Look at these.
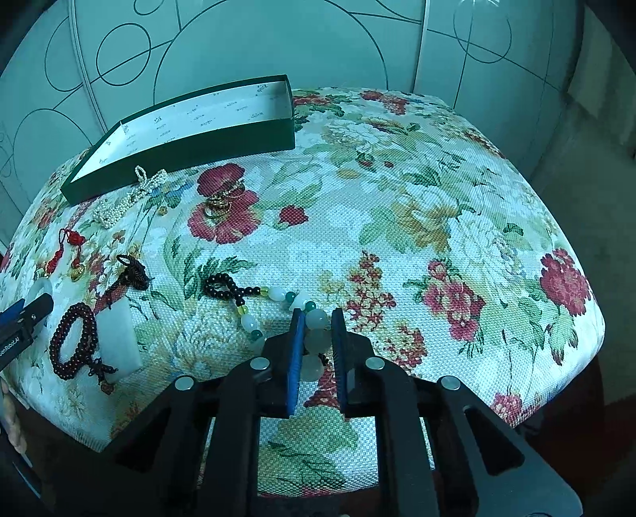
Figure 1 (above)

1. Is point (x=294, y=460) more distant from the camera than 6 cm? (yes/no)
yes
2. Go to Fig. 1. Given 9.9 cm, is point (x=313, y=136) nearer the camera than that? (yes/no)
no
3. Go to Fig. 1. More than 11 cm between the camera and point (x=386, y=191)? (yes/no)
yes
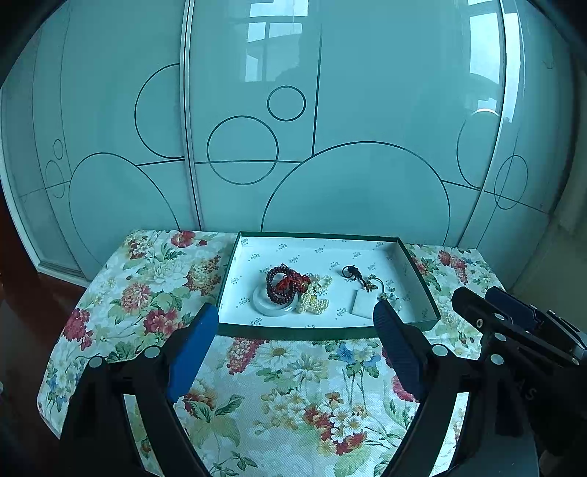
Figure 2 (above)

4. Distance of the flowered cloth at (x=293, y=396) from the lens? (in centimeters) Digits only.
22.5
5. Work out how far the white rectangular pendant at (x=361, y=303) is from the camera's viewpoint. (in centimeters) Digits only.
34.1
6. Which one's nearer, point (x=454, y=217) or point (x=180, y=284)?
point (x=180, y=284)
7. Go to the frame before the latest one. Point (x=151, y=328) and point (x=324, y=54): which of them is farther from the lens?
point (x=324, y=54)
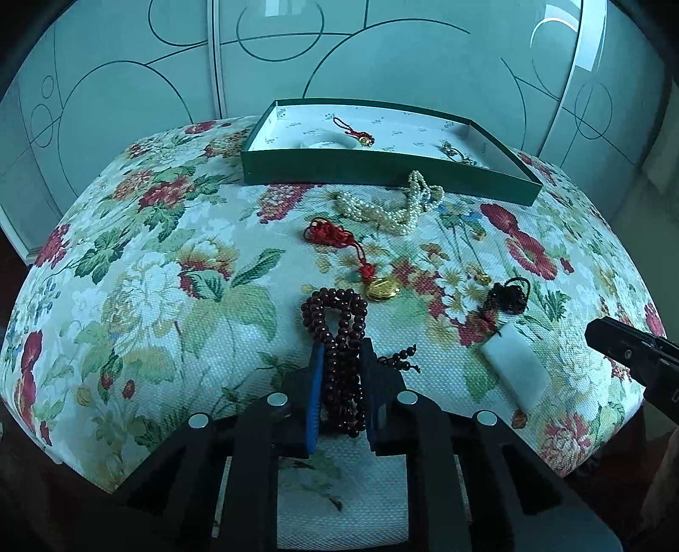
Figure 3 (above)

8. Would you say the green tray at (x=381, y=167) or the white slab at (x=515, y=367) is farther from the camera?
green tray
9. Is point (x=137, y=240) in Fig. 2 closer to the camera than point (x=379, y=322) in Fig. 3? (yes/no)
no
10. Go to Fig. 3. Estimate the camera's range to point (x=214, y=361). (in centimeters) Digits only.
12.4
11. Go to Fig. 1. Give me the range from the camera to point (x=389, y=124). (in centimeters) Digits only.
27.4
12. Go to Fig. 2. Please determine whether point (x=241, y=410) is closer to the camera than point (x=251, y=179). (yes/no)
yes
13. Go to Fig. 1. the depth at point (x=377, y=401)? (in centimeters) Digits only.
6.5
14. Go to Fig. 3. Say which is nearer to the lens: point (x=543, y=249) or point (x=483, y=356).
point (x=483, y=356)
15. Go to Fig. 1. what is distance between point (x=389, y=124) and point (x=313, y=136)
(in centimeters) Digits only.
10.8
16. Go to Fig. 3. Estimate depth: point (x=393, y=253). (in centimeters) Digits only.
18.0
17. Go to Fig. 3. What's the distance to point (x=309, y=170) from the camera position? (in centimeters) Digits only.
21.4
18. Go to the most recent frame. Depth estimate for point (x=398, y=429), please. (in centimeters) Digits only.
6.9
